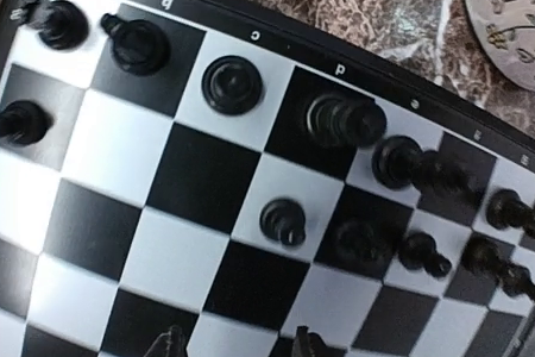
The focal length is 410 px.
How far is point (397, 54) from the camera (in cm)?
15.4
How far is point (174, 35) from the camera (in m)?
0.131
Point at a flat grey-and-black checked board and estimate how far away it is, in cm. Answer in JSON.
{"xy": [127, 149], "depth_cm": 13.3}
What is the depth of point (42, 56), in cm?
12.8
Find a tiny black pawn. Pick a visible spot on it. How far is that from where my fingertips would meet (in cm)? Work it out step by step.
Where the fingertips would meet: at (239, 351), depth ≈ 9.4 cm
Tiny black pawn: at (283, 221), depth ≈ 13.6 cm
Forward = object depth - fingertip depth = 13.6 - 9.4 = 4.2 cm
Right of the fingertips ≈ 1.5 cm
Down from the fingertips ≈ -2.6 cm
Straight-line distance = sqrt(forward^2 + right^2 + down^2) = sqrt(4.2^2 + 1.5^2 + (-2.6)^2) = 5.2 cm
